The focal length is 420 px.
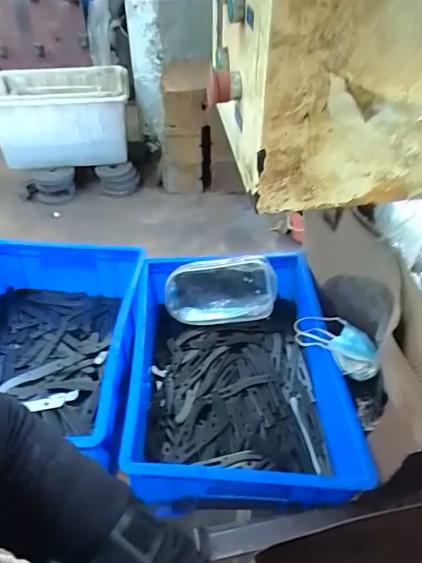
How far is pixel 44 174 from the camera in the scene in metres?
2.089

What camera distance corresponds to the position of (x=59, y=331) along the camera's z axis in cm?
75.4

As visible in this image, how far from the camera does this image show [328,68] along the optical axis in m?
0.322

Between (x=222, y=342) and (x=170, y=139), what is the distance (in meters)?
1.585

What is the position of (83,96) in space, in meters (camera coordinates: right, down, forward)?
(-0.571, -0.827, 1.864)

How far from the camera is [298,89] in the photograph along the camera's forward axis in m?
0.327

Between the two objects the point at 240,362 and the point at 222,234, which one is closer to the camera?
the point at 240,362

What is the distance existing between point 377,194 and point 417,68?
0.386ft

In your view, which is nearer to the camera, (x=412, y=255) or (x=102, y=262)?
(x=412, y=255)

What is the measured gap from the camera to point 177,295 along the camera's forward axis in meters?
0.769

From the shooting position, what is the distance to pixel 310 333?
24.96 inches

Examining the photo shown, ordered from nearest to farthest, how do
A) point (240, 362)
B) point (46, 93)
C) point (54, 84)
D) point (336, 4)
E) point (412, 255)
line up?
1. point (336, 4)
2. point (412, 255)
3. point (240, 362)
4. point (46, 93)
5. point (54, 84)

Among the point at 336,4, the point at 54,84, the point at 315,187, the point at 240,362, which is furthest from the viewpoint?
the point at 54,84

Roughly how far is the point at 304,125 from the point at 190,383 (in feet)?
1.486

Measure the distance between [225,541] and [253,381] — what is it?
0.787ft

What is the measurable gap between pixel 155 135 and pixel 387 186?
2264 millimetres

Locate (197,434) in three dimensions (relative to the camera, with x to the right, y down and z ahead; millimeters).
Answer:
(-19, 226, 614)

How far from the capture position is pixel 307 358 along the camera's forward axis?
0.710 meters

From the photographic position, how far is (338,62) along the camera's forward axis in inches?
12.64

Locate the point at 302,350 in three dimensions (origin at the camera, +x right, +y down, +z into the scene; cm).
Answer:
(16.1, 12.0, 72.9)

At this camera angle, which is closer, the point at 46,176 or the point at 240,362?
the point at 240,362

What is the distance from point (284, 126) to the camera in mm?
352

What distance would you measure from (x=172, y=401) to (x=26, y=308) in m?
0.354
